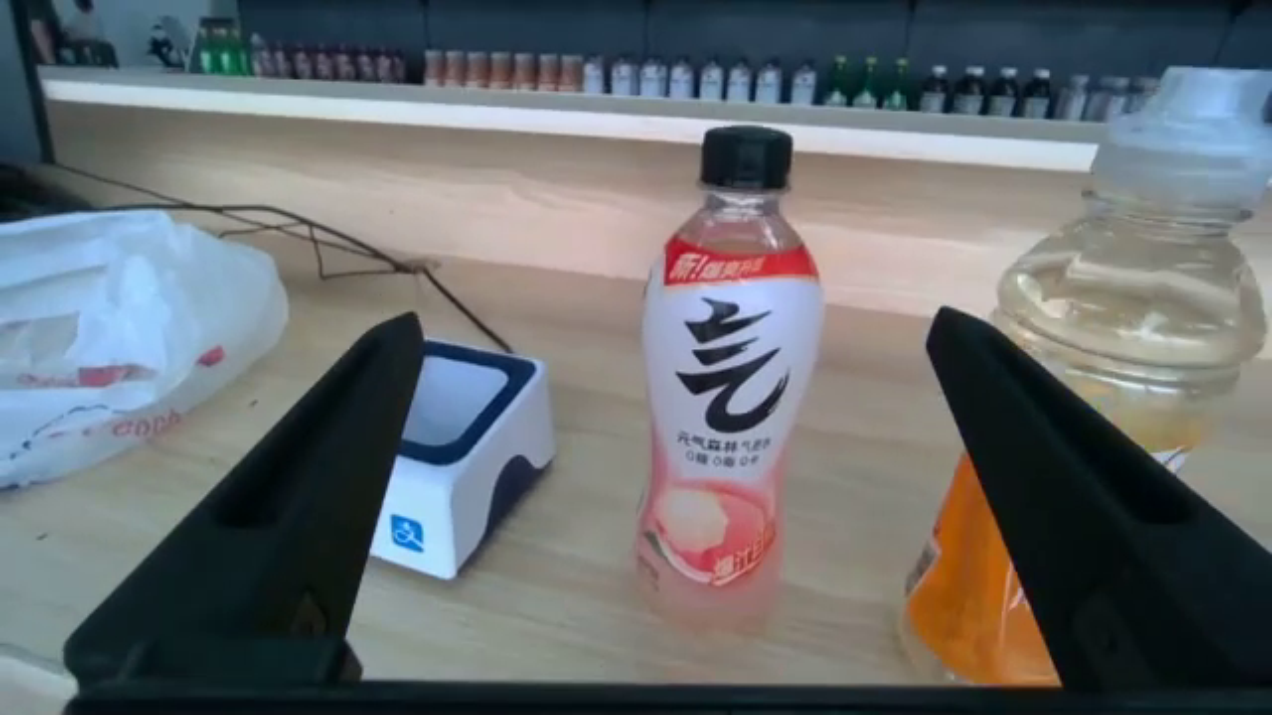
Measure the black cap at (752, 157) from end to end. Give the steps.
Actual size ≈ 2.8 cm
Endpoints: (701, 153), (790, 161)
Apparent size = √((790 − 701)² + (161 − 153)²) = 89 px
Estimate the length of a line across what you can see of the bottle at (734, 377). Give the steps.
Actual size ≈ 5.6 cm
Endpoints: (647, 368), (805, 385)
Apparent size = √((805 − 647)² + (385 − 368)²) = 159 px
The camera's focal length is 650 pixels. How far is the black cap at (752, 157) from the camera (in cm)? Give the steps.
Depth = focal length × actual size ÷ apparent size = 650 × 2.8 ÷ 89 = 20.4 cm
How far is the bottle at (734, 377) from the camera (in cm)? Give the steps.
Depth = focal length × actual size ÷ apparent size = 650 × 5.6 ÷ 159 = 22.9 cm
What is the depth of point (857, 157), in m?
0.475
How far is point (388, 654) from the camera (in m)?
0.260
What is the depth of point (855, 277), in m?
0.521
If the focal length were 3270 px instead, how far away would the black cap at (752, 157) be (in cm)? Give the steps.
Depth = focal length × actual size ÷ apparent size = 3270 × 2.8 ÷ 89 = 102.9 cm
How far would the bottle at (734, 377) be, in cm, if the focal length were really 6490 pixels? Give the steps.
Depth = focal length × actual size ÷ apparent size = 6490 × 5.6 ÷ 159 = 228.6 cm
